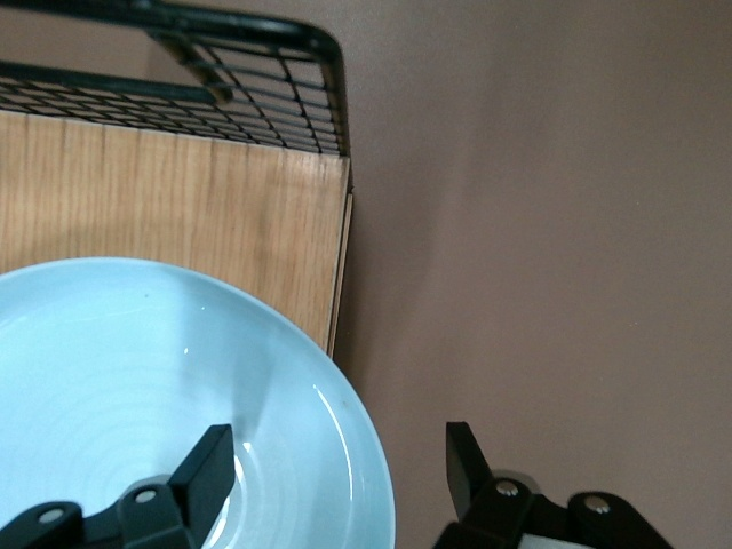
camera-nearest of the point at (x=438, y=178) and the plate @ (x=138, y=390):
The plate @ (x=138, y=390)
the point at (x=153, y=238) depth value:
16 centimetres
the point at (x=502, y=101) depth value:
31 centimetres
